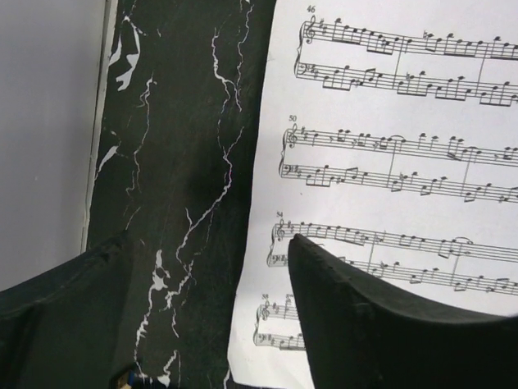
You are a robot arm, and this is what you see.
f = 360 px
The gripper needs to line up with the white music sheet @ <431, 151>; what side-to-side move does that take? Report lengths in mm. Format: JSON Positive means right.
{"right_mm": 118}
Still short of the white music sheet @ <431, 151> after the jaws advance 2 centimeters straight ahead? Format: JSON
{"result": true}
